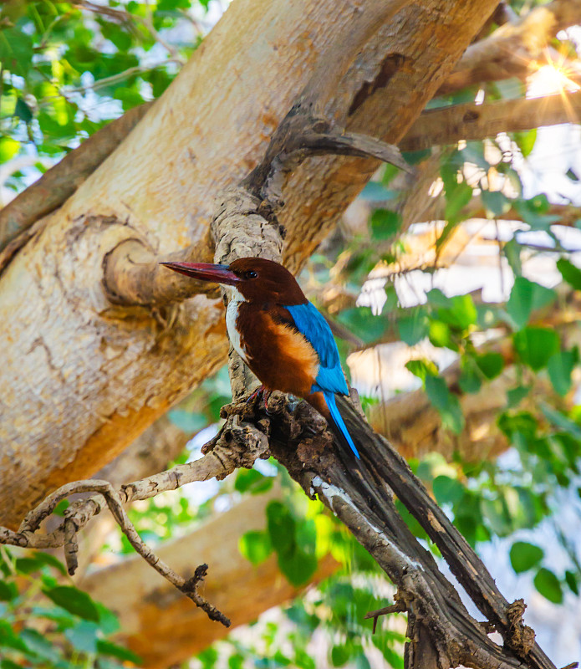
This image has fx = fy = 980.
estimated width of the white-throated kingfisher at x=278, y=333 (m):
0.073
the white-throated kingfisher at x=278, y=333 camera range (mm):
801
